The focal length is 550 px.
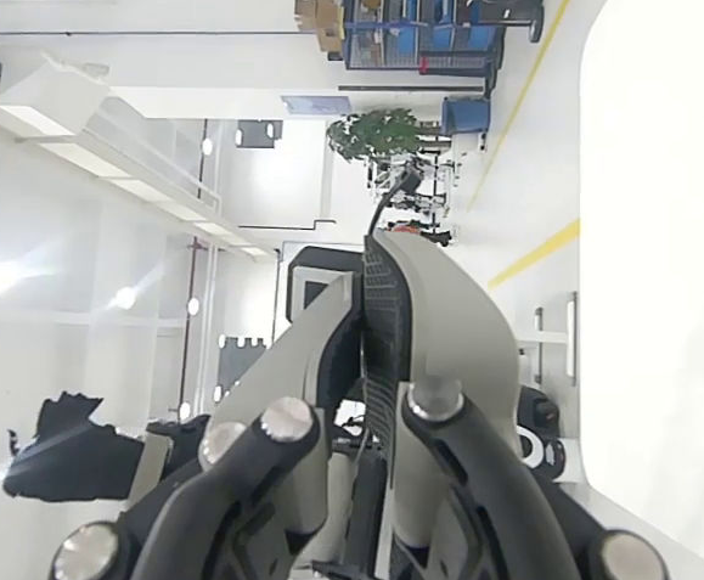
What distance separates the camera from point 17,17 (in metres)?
4.990

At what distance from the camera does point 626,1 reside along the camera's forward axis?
57.9cm

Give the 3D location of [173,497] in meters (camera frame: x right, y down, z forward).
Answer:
(-0.025, 0.029, 0.078)

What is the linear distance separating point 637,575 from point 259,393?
0.062 m

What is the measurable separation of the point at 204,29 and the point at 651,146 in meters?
5.298

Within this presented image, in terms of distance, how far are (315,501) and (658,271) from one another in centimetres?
48.9

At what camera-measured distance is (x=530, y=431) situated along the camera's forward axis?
276.0cm

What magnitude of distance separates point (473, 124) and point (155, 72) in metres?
3.027

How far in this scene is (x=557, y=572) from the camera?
6.7 centimetres

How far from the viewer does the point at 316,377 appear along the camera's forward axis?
9.9cm

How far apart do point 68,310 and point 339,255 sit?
6.743 metres

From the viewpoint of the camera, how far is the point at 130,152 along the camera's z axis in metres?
6.455

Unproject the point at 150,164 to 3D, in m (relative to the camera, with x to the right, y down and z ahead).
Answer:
(-2.557, -1.605, 6.824)

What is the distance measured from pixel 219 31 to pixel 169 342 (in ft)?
14.594

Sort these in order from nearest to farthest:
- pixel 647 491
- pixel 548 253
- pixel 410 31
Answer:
1. pixel 647 491
2. pixel 548 253
3. pixel 410 31

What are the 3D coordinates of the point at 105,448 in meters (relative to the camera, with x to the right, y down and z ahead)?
(-0.077, 0.049, 0.173)

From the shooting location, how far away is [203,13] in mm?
4986

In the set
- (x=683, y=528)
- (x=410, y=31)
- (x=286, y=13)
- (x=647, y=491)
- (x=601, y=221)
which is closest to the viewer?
(x=683, y=528)

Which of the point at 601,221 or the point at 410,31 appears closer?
the point at 601,221

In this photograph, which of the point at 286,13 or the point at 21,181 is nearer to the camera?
the point at 286,13

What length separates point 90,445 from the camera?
168 mm

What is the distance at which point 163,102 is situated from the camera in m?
5.301

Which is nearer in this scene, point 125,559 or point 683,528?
point 125,559
